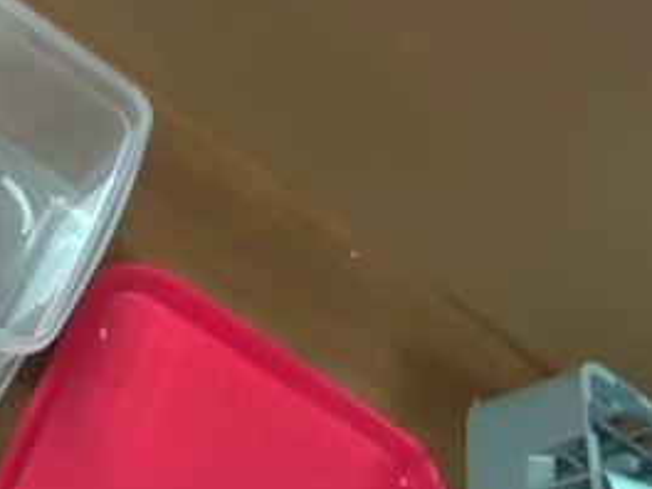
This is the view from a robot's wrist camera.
Q1. What's the distance to the surface at x=149, y=70 from the camera position (m)?
A1. 0.602 meters

Q2. What's the distance to the surface at x=65, y=275 from the camera position (m)?
A2. 0.356 meters

Q3. What's the distance to the surface at x=421, y=265 from the camera position (m)?
A3. 0.711 meters

Q4. What's the distance to the surface at x=312, y=132 from the camera position (m)?
A4. 0.626 meters

